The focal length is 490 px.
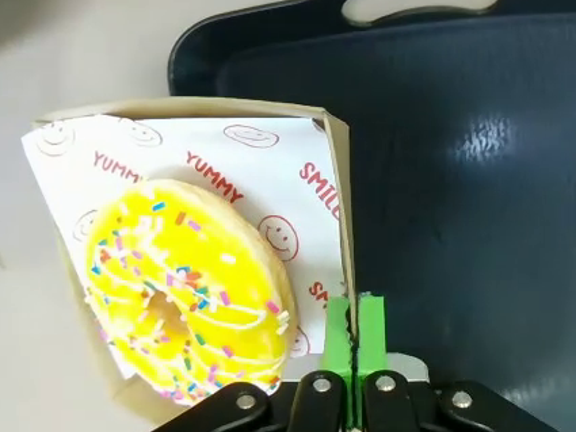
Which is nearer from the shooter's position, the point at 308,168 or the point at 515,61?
the point at 308,168

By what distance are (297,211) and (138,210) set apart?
47 millimetres

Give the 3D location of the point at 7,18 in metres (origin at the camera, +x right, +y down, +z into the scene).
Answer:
(-0.218, -0.145, 0.312)

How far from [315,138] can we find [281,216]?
0.088ft

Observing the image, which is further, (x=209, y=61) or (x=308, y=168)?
(x=209, y=61)

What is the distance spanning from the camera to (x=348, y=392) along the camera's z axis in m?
0.111

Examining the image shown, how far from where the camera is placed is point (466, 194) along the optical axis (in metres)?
0.269

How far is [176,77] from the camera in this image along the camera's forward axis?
0.265 metres

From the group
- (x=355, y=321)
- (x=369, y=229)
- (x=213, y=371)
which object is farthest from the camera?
(x=369, y=229)

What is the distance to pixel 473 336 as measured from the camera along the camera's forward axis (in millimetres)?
293

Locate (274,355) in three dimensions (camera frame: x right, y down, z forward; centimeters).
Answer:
(-0.5, 4.4, 15.1)

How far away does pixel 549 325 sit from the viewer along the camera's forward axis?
0.279m

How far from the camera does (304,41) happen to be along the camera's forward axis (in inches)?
10.50

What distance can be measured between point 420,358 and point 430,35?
0.202 metres

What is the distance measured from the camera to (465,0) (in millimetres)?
237

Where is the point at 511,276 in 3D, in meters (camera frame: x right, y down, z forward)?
(0.135, 0.038, 0.276)

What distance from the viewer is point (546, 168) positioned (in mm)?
253

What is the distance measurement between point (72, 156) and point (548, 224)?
25.1cm

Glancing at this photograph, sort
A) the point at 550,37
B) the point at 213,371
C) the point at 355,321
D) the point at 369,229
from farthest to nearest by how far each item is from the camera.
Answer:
the point at 369,229
the point at 550,37
the point at 213,371
the point at 355,321

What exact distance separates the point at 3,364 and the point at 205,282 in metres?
0.410

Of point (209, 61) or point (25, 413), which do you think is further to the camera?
point (25, 413)

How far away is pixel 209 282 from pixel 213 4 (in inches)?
7.78

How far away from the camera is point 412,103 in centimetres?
26.2
